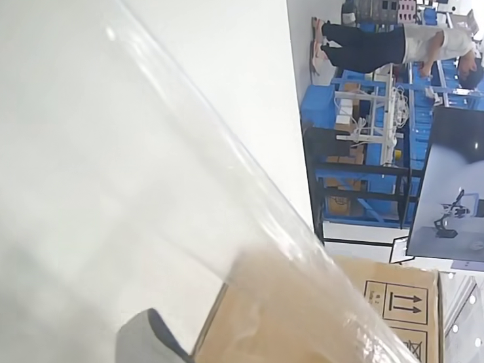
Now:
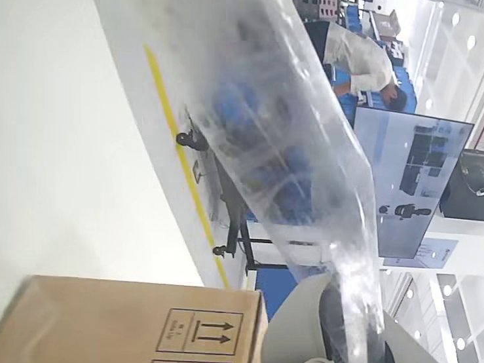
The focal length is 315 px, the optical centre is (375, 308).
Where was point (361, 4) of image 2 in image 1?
[437, 6]
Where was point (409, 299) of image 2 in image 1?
[471, 305]
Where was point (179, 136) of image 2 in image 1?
hidden
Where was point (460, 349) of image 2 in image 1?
out of view
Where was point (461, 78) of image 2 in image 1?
out of view
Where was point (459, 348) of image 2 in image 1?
out of view
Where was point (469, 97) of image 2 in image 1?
out of view
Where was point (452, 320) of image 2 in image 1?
out of view
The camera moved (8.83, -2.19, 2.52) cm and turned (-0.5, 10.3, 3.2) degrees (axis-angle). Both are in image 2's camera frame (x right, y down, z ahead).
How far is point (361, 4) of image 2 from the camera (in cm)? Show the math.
In image 1: (437, 6)
Lens distortion: too large to triangulate
Depth by eye ~ 444.1 cm
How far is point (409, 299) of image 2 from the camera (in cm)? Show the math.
In image 1: (471, 305)
Lens distortion: small
With the camera's turn undone = (471, 305) rotated by (0.5, -10.3, -3.2) degrees = (411, 299)
Parallax in x = 411 - 409 = 2 px, too small to triangulate
Depth by eye ~ 624.7 cm
